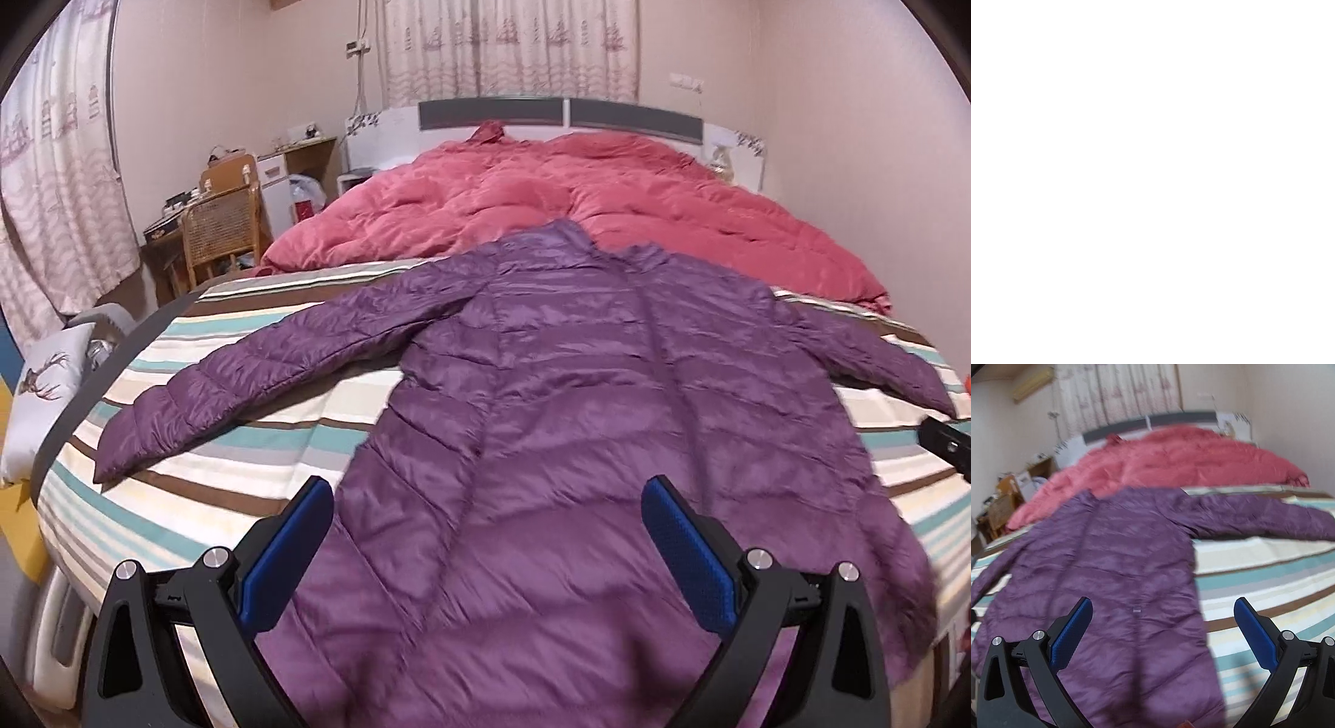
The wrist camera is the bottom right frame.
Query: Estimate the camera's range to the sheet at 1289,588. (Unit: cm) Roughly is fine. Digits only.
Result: 19
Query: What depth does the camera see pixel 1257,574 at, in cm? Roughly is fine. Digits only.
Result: 22
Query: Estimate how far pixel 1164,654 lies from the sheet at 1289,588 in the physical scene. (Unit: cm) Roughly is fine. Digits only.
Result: 20
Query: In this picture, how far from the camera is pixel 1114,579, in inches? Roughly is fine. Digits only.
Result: 9
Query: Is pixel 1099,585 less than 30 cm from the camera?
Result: Yes
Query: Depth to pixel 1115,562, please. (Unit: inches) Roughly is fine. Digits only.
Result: 10
